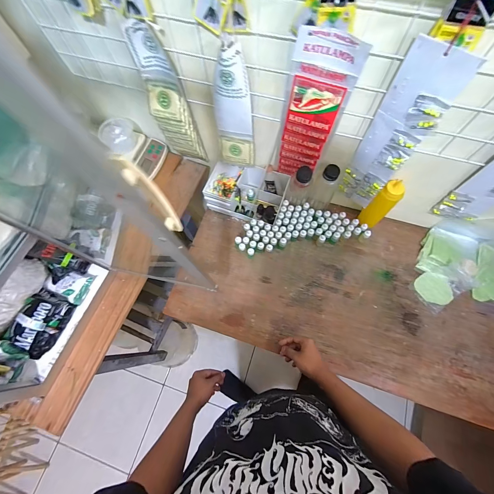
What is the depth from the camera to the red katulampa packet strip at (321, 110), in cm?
56.0
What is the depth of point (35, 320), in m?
0.56
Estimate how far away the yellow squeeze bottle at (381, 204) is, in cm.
72.1
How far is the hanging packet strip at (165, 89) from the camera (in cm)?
63.0
